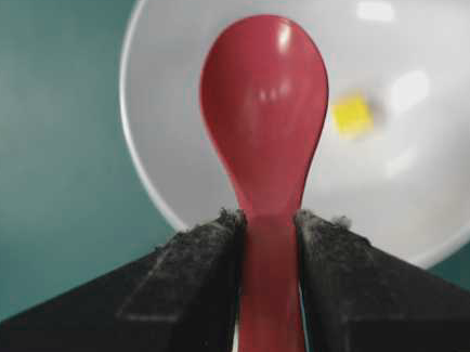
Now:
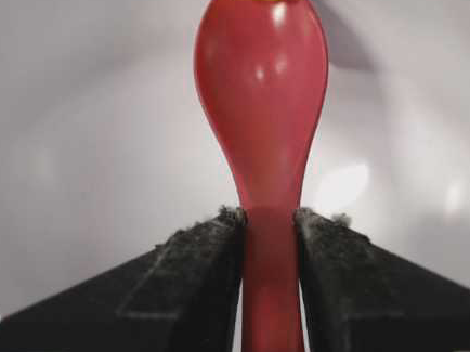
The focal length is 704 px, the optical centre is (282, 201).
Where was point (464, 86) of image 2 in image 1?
out of view
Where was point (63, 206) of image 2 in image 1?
[188, 123]
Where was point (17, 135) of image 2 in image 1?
[161, 63]
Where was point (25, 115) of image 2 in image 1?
[168, 49]
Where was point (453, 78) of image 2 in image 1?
out of view
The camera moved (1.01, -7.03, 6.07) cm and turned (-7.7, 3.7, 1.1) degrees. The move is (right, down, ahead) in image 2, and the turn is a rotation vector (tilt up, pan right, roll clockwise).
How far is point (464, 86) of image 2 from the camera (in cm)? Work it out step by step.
In image 1: out of view, so can't triangulate
Depth by eye ~ 19.0 cm
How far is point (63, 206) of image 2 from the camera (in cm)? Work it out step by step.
In image 1: (188, 123)
Lens distortion: small
Corrected for the turn = (188, 123) rotated by (7.7, -3.7, -1.1) degrees = (136, 26)
Parallax in y = 26 - 206 = -180 px
Pixels from centre = 26 - 201 = -175 px
Depth = (focal length * move down - pixels from centre * move ahead) / parallax = (704 * (-7.03) - (-175) * 6.07) / (-180) = (-4949.12 - (-1062.25)) / (-180) = -3886.87 / (-180) = 21.6 cm
